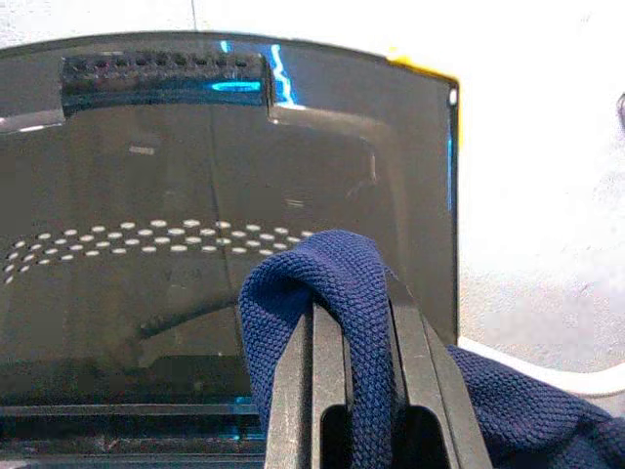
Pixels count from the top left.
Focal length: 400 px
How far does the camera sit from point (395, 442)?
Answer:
around 6.9 cm
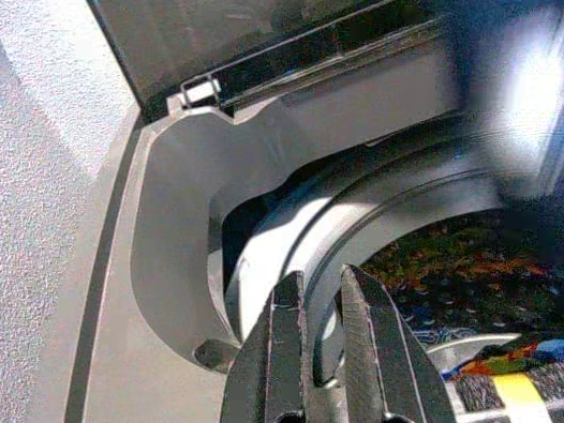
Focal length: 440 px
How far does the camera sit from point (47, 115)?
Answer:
around 51.6 cm
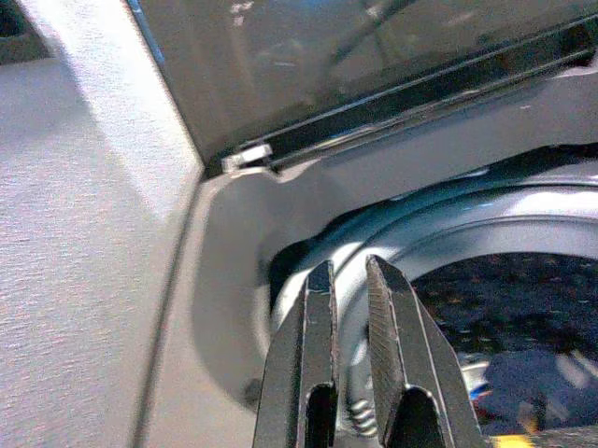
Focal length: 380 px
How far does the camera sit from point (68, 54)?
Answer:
around 46.6 cm
